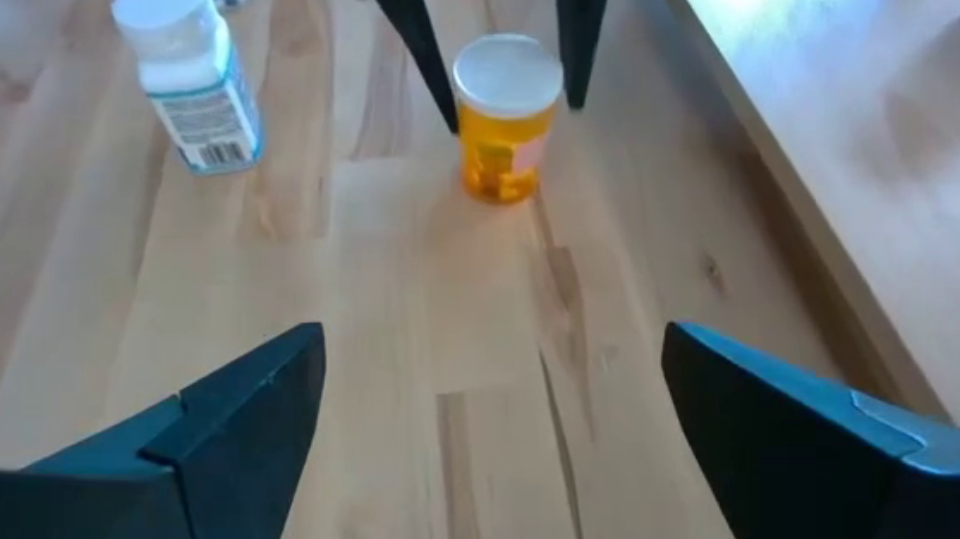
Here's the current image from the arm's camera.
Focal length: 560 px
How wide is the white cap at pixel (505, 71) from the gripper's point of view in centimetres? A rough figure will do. 4 centimetres
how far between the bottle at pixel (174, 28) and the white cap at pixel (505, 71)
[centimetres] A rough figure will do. 14 centimetres
